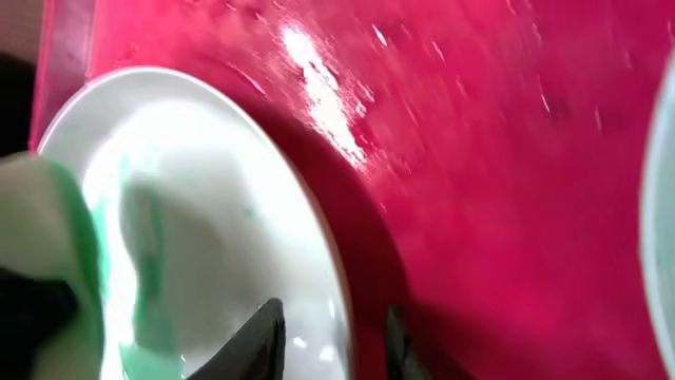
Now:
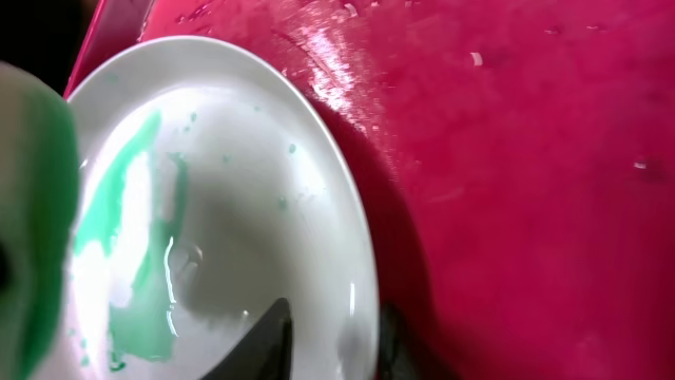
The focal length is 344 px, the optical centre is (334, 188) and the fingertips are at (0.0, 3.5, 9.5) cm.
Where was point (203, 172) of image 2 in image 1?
[173, 197]
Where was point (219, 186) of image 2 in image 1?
[190, 206]
